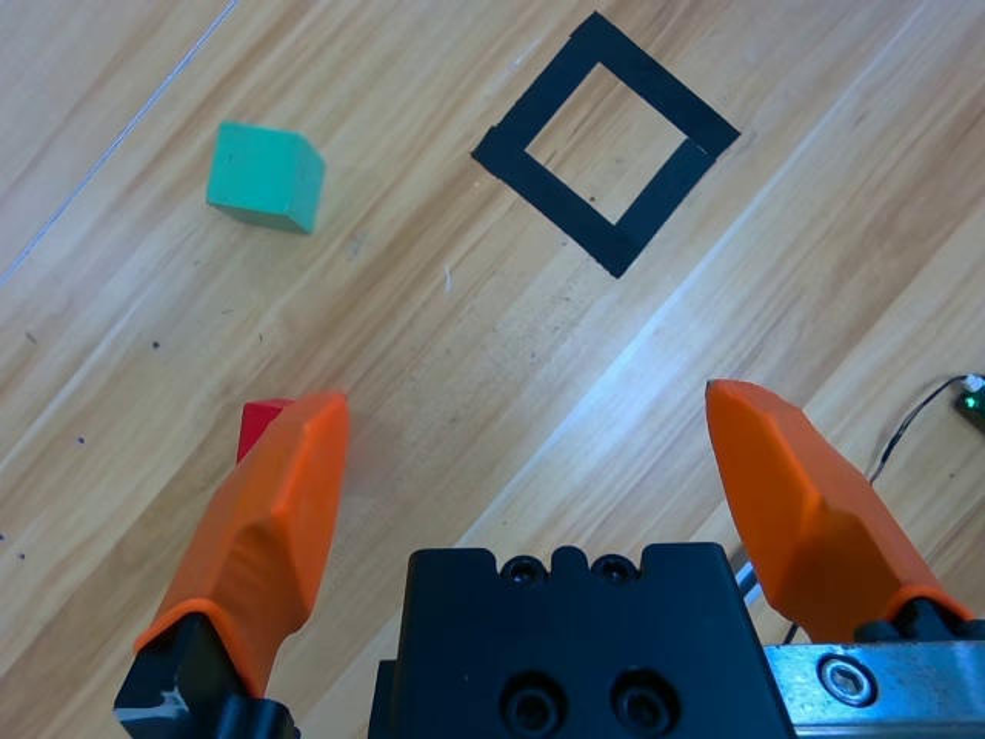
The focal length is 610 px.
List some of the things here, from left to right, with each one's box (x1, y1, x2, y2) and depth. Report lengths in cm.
green cube: [206, 122, 325, 234]; 28.6 cm
black tape square: [472, 12, 739, 277]; 32.4 cm

